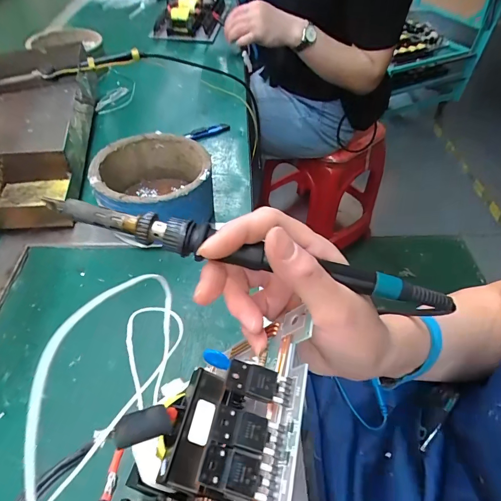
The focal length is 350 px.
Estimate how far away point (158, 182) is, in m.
0.349
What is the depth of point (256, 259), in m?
0.190
